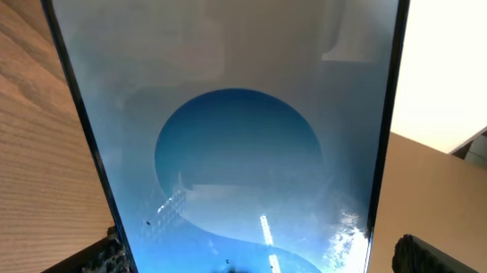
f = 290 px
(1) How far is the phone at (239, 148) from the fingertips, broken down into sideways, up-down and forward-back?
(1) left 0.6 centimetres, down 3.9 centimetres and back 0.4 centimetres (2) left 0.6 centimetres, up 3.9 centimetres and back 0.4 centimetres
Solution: 2
